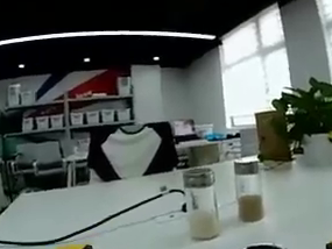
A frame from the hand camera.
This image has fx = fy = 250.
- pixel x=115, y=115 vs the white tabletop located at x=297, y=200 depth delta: 15.1 ft
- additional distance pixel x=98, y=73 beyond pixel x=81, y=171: 5.6 ft
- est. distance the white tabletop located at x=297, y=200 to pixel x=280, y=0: 10.8 ft
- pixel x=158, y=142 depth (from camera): 4.1 ft
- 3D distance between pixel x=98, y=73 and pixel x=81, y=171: 8.3 ft
